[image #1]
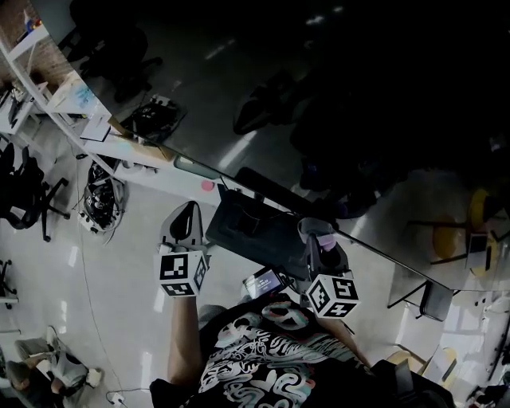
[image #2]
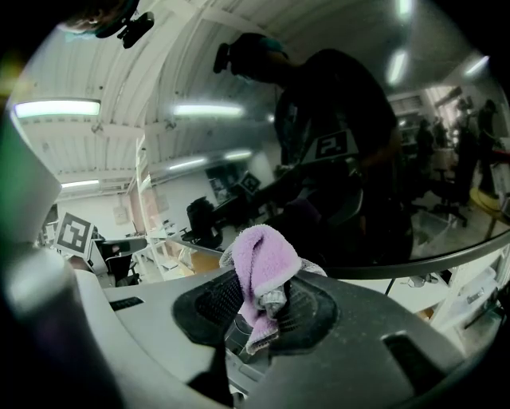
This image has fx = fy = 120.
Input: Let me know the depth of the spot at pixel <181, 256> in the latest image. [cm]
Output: 61.0 centimeters
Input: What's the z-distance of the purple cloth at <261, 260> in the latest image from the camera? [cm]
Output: 8.4 centimeters
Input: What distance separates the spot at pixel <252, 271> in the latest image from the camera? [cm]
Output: 8.5 centimeters
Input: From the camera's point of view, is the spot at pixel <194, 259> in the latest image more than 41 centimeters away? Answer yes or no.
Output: yes
